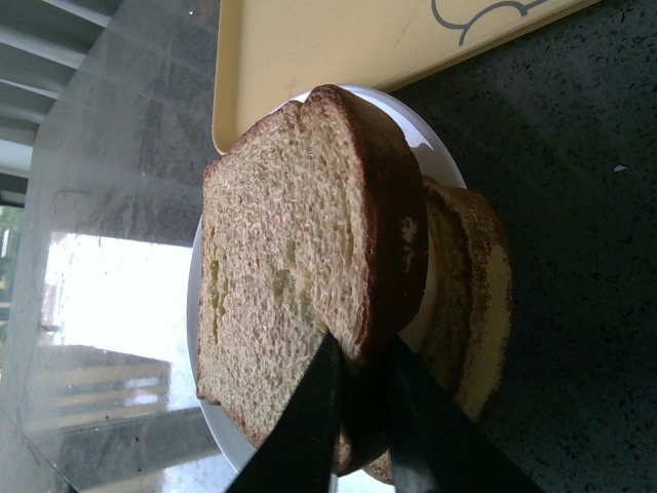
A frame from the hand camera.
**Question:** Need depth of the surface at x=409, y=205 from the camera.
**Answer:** Maybe 94 mm.

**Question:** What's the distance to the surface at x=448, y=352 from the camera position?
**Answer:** Depth: 113 mm.

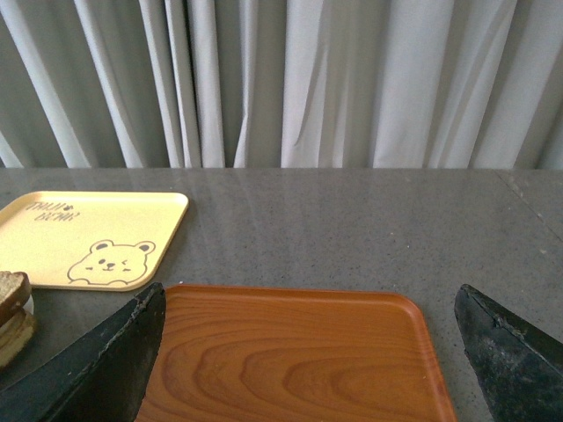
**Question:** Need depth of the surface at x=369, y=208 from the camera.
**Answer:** Maybe 571 mm.

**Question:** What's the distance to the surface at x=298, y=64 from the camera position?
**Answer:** Depth: 576 mm.

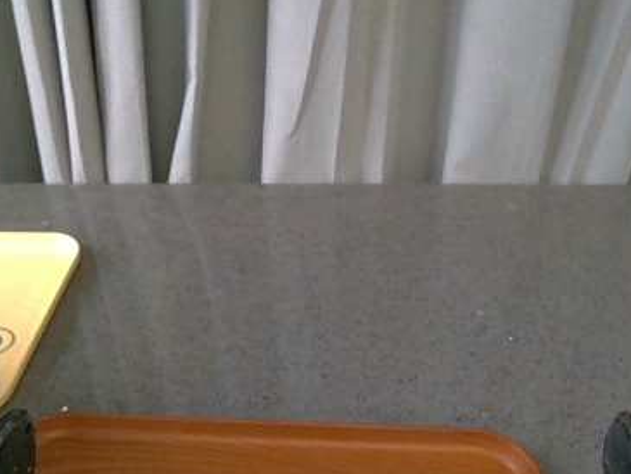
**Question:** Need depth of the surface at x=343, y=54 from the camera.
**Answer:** Maybe 621 mm.

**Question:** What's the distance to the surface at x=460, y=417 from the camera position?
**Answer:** Depth: 428 mm.

